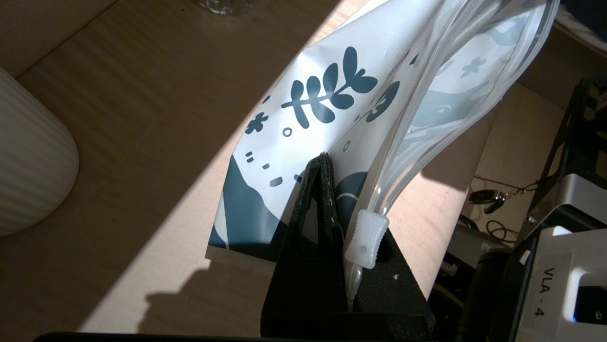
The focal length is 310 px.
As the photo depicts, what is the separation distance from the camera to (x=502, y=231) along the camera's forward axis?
3.372 feet

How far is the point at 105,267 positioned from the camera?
0.191m

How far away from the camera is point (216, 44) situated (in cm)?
26.6

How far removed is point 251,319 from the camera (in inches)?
7.98

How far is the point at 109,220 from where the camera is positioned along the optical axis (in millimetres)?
200

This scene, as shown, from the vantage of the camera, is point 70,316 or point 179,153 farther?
point 179,153

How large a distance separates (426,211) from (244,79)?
0.622 feet

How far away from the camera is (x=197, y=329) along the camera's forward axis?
0.627 ft

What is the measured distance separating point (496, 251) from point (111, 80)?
0.567 meters

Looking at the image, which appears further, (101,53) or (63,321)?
(101,53)

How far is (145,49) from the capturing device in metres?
0.248

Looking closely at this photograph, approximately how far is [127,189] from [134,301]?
73 millimetres

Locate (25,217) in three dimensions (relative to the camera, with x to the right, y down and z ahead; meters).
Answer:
(-0.159, 0.025, 0.173)

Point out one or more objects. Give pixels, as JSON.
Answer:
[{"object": "bag", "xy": [308, 118]}, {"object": "white zip slider", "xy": [365, 235]}]

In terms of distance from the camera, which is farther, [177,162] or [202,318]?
[177,162]

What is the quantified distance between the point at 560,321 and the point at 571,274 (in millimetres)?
55

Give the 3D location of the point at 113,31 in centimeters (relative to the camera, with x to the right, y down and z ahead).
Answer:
(-15.5, -11.4, 24.7)

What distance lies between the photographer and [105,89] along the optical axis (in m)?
0.229
